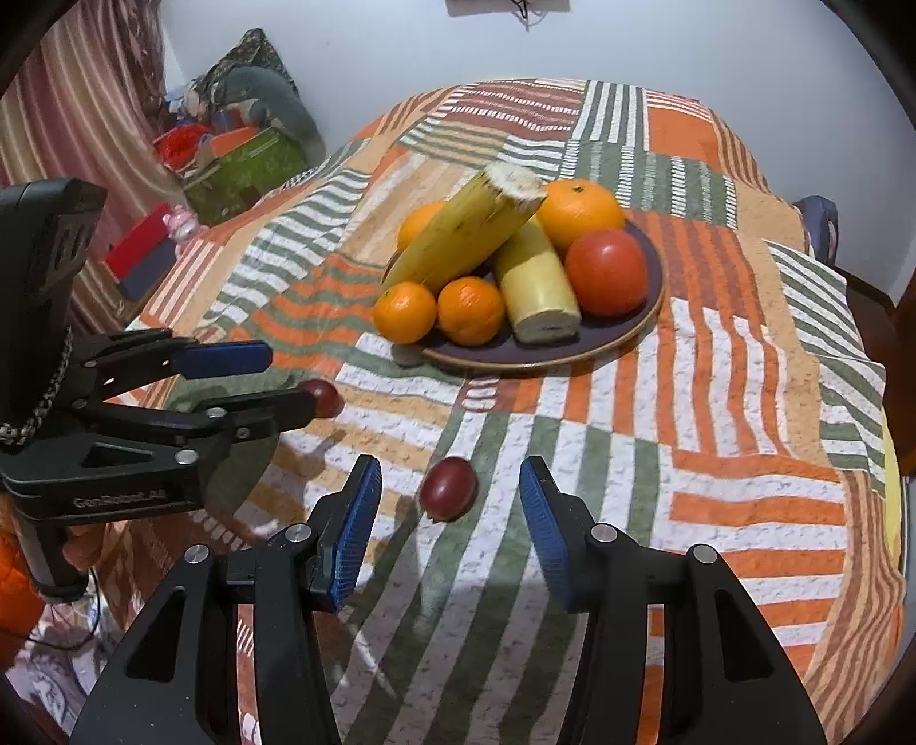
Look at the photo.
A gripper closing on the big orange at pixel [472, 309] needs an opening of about 35 millimetres.
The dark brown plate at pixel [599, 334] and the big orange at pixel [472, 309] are 69 millimetres apart.
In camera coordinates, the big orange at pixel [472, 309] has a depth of 178 millimetres.
